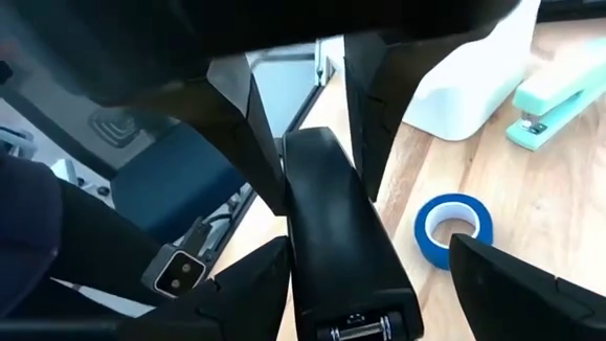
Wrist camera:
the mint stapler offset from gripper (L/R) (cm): 17.5 to the right
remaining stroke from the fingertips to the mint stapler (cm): 19.2
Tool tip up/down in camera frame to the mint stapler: up
